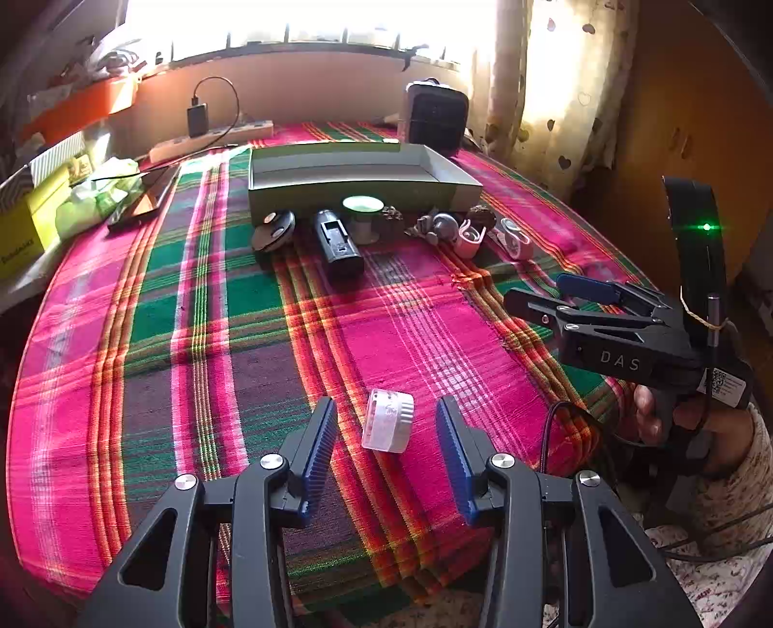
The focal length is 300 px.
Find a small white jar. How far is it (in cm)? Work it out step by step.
Pixel: (388, 421)
Edges: (365, 418), (412, 425)
Span in pixels = sqrt((412 - 365)^2 + (425 - 418)^2) = 48 px
Actual span: about 1.9 cm
Distance = focal length * actual span / span in pixels = 300 * 1.9 / 48 = 11.9 cm
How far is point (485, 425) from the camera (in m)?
0.147
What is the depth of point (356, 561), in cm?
9.6
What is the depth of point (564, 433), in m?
0.149
